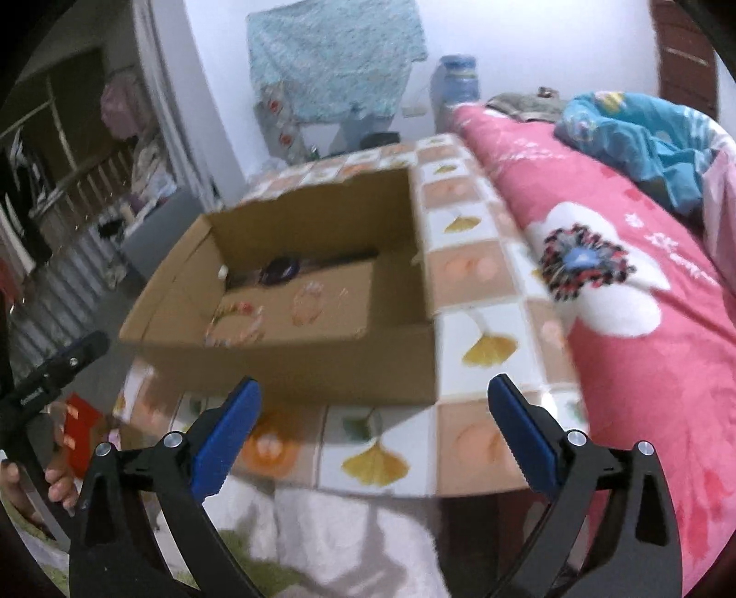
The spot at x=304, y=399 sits 231 millimeters from the camera.
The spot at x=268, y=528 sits 177 millimeters from the camera.
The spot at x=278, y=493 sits 192 millimeters from the camera.
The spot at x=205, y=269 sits 347 millimeters from the camera.
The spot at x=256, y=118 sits 1738 millimeters from the camera.
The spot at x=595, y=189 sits 343 millimeters from the camera.
